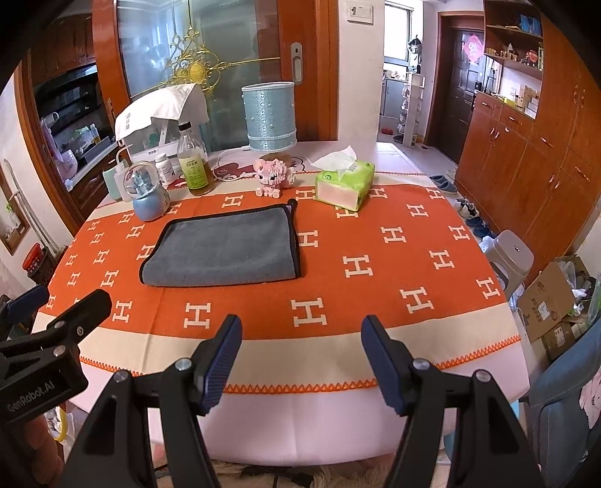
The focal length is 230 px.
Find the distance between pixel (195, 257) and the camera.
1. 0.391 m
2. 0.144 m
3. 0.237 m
1
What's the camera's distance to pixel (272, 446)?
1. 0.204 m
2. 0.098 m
1
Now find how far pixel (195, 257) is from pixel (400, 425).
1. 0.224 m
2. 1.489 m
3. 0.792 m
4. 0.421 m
4
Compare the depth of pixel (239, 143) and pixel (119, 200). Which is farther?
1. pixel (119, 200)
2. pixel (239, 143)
2
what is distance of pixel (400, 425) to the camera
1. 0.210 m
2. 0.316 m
1
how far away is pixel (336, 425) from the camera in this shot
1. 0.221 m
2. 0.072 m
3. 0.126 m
1
